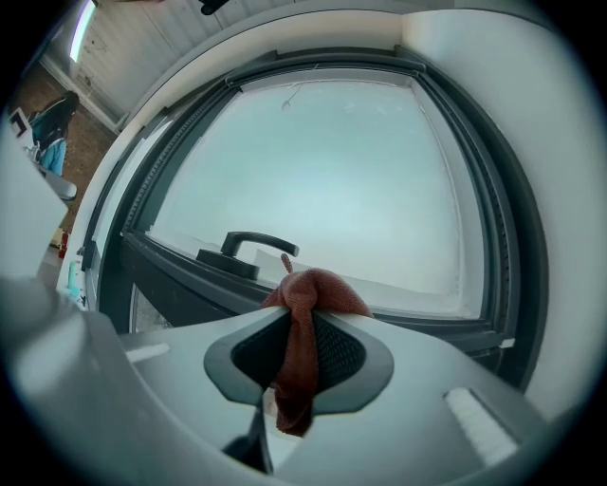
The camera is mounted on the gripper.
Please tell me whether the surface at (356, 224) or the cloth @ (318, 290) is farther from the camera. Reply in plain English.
My answer is the surface at (356, 224).
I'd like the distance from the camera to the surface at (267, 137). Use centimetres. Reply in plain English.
Close to 32 centimeters.
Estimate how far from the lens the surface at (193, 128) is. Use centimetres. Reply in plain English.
36 centimeters, roughly.
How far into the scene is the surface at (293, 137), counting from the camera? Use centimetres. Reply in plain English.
It's roughly 30 centimeters from the lens.
